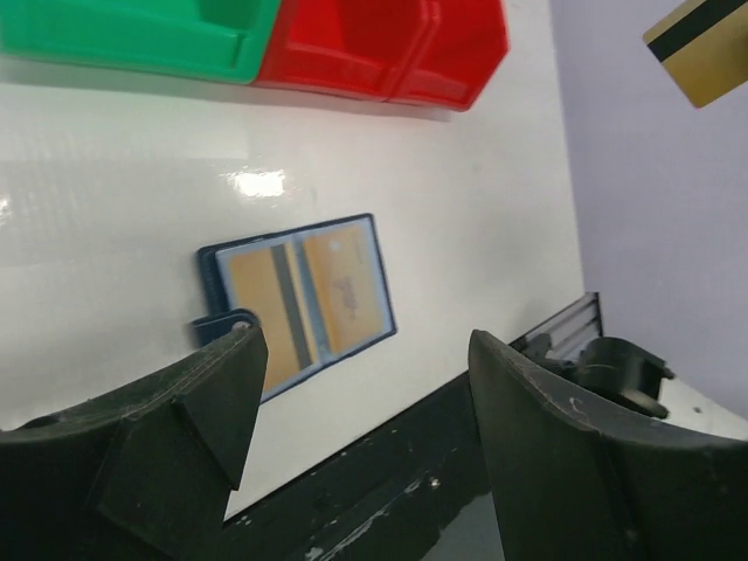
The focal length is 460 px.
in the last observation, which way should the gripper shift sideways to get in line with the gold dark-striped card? right
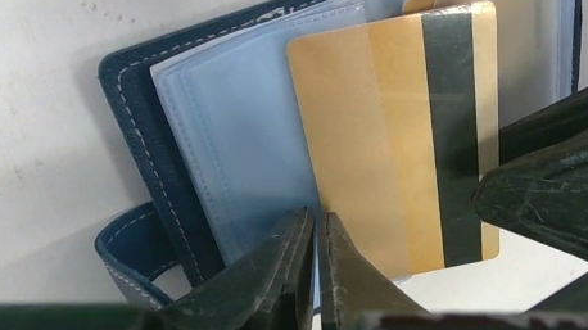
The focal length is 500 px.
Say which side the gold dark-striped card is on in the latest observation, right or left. right
